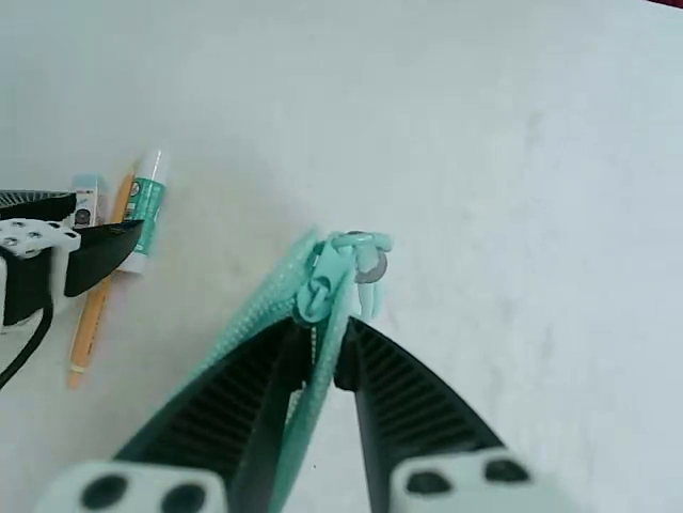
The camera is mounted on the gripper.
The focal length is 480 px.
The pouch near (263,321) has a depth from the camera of 0.135 m.
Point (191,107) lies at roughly 0.320 m from the camera.
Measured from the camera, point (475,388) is 0.310 m away.
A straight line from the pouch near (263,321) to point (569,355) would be 0.250 m long.
